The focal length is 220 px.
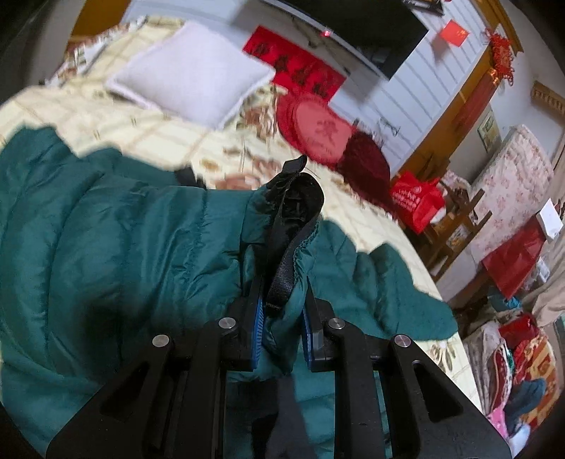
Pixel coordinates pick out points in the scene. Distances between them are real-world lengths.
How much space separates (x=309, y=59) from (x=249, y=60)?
35.4 cm

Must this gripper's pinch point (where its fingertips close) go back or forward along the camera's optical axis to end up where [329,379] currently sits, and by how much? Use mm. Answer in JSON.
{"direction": "forward", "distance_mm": 51}

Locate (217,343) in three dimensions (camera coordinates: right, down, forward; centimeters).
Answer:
(-2.1, 3.7, 6.3)

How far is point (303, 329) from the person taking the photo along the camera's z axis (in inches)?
3.27

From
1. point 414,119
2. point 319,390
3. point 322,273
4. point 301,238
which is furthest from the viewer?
point 414,119

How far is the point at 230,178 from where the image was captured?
39.8cm

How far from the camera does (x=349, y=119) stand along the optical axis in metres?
0.97

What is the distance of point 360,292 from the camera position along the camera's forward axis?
1.026 ft

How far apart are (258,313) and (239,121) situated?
2.494 ft

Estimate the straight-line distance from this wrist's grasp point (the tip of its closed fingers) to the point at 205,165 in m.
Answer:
0.33

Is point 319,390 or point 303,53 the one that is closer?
point 319,390

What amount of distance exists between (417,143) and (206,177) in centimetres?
129.6

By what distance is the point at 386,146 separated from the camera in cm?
109.3

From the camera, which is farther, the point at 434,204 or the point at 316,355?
the point at 434,204

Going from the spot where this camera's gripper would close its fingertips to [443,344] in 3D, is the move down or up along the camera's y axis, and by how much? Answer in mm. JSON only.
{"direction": "down", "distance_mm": 261}

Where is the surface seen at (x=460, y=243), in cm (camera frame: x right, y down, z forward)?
(120.0, 7.4, 107.8)

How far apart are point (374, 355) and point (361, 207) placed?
70.1 cm

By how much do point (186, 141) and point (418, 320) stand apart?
1.964ft

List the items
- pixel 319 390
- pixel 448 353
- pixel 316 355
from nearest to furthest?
pixel 316 355 → pixel 319 390 → pixel 448 353

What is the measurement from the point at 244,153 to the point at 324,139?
525 millimetres

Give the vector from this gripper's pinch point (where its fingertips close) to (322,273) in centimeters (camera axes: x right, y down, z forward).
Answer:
(6.0, 2.3, 16.5)

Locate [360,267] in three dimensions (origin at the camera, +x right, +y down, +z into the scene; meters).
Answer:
(0.139, 0.061, 0.352)

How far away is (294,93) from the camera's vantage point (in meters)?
0.82

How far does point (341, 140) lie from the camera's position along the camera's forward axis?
3.057ft

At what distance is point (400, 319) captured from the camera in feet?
0.96

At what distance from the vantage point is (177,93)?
43.4 centimetres

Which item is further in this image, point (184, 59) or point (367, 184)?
point (367, 184)
